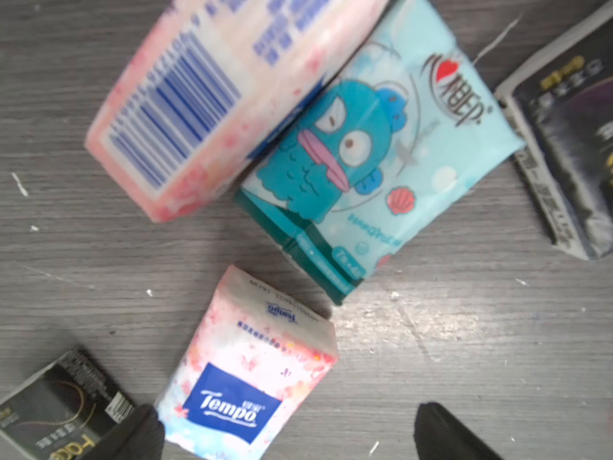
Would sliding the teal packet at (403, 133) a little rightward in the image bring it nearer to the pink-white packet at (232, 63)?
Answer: No.
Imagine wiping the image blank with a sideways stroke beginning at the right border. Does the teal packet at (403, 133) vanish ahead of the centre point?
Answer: Yes.
